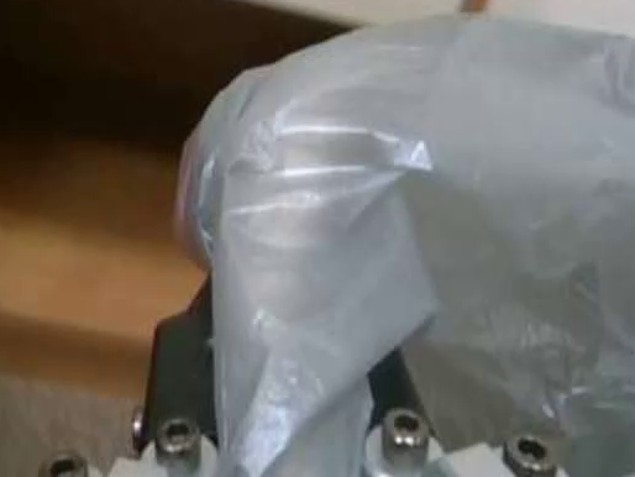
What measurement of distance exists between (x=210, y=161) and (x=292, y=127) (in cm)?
1.9

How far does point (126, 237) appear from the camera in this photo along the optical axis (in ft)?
1.654

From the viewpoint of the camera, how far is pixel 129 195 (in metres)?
0.538

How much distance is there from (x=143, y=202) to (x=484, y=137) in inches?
17.52

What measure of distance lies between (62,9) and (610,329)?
1.875 ft

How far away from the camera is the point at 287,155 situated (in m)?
0.126

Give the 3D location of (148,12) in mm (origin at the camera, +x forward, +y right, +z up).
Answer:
(604, -173, 173)

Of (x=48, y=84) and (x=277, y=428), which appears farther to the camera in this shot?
(x=48, y=84)

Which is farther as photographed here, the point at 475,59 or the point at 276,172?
the point at 475,59

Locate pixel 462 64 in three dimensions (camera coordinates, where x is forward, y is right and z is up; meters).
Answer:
(0.145, 0.032, 0.029)

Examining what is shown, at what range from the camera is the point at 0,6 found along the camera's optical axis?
572mm

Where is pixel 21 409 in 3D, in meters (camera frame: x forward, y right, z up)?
(0.435, -0.228, -0.100)

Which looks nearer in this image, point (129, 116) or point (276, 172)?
point (276, 172)

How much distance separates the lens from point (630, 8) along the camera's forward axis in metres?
0.744

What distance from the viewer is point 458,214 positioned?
0.138m

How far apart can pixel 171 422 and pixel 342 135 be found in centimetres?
5.8

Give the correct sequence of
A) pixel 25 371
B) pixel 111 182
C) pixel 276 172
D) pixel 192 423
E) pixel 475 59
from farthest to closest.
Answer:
pixel 111 182
pixel 25 371
pixel 475 59
pixel 276 172
pixel 192 423

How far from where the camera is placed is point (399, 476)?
10.0cm

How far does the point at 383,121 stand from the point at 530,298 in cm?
5.1

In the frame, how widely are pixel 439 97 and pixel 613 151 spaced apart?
39mm

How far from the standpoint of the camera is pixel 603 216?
0.147 m

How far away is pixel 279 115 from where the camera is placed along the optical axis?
13.0cm

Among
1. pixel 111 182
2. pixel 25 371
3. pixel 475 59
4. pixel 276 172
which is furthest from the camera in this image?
pixel 111 182
